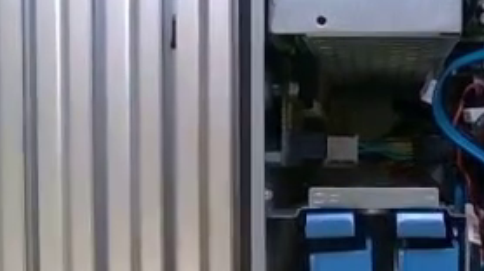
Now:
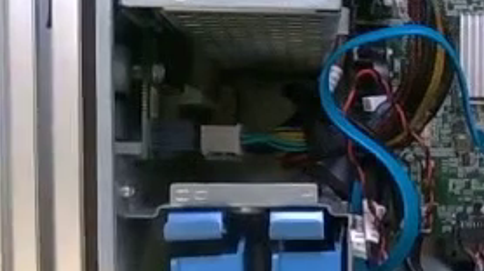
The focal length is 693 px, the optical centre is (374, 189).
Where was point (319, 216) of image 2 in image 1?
[440, 217]
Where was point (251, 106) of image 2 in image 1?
[354, 118]
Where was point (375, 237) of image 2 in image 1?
[477, 239]
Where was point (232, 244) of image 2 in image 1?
[361, 241]
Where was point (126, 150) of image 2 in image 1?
[269, 158]
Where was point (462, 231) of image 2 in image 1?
out of view
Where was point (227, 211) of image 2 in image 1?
[356, 212]
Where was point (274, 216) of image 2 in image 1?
[400, 216]
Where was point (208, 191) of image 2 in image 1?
[340, 195]
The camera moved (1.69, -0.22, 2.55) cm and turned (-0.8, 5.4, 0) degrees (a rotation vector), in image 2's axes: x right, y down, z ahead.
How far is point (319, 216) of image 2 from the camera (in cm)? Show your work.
Same point in image 1: (440, 217)
Lens distortion: small
With the camera's turn undone = (440, 217) rotated by (0.8, -5.4, 0) degrees = (374, 207)
Disparity in x = 374 − 319 = 55 px
Pixels from centre = 374 − 374 = 0 px
Depth = (focal length × move right − pixels from centre × move ahead) ÷ disparity = (693 × 1.69 − 0 × 2.55) ÷ 55 = (1171.17 − 0) ÷ 55 = 1171.17 ÷ 55 = 21.3 cm
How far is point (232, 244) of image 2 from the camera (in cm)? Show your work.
Same point in image 1: (361, 241)
Lens distortion: small
With the camera's turn undone = (361, 241) rotated by (0.8, -5.4, 0) degrees = (295, 232)
Disparity in x = 295 − 232 = 63 px
Pixels from centre = 295 − 374 = -79 px
Depth = (focal length × move right − pixels from centre × move ahead) ÷ disparity = (693 × 1.69 − (-79) × 2.55) ÷ 63 = (1171.17 − (-201.45)) ÷ 63 = 1372.62 ÷ 63 = 21.8 cm
